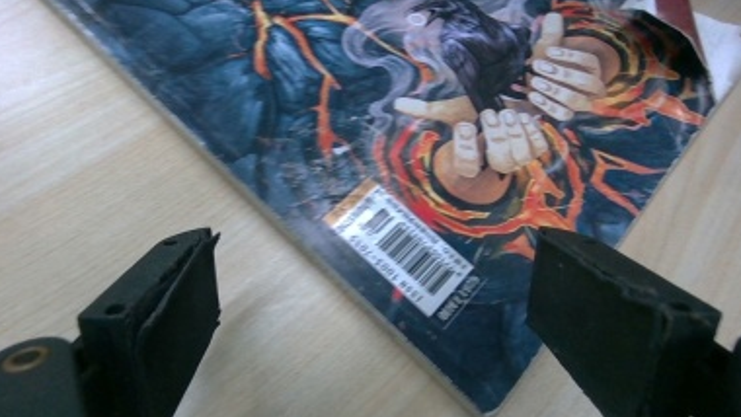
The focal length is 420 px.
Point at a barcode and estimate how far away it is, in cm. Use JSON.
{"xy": [406, 254], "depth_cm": 12.2}
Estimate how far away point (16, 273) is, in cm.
11.5
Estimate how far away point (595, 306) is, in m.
0.073
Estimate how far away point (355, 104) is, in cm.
14.3
